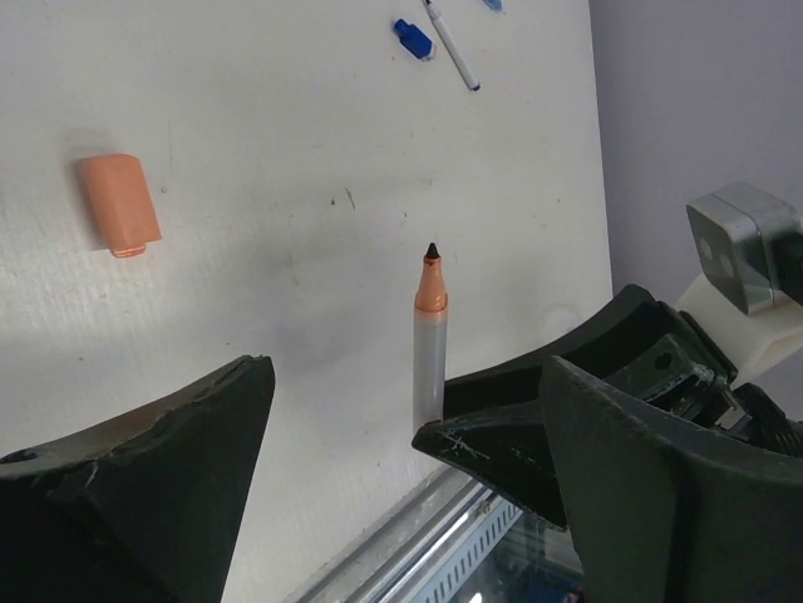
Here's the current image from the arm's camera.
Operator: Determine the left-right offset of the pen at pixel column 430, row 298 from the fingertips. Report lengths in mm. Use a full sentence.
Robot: The arm's lateral step to align the jaws with the pen at pixel column 430, row 298 is 11 millimeters to the right.
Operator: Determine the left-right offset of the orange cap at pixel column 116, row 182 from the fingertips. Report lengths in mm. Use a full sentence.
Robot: The arm's lateral step to align the jaws with the orange cap at pixel column 116, row 182 is 125 millimeters to the left.
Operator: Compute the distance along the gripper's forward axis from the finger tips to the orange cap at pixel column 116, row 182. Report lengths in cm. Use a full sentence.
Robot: For the fingertips to be even with the orange cap at pixel column 116, row 182, the arm must advance 9.3 centimeters.
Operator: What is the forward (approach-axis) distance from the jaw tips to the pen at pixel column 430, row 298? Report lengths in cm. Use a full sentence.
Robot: Looking down the gripper's axis, the fingertips are behind the pen at pixel column 430, row 298 by 5.0 centimeters.
